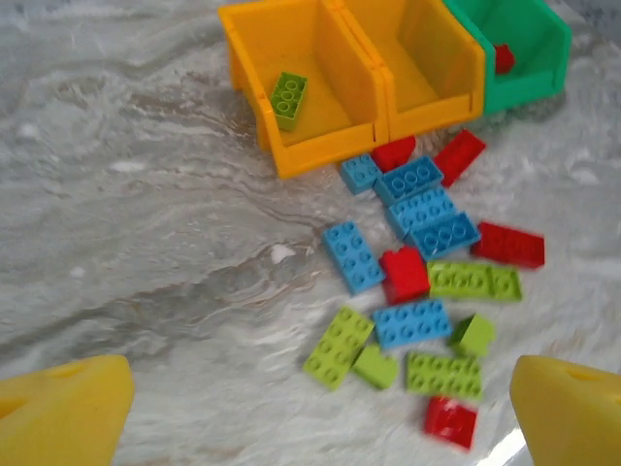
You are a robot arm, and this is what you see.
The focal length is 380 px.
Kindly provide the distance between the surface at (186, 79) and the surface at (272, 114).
6.6 in.
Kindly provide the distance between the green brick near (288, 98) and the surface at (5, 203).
11.6 in.
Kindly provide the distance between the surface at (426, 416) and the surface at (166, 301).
9.4 in.
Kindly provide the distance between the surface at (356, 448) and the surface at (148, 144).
13.7 in.
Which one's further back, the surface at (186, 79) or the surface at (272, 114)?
The surface at (186, 79).
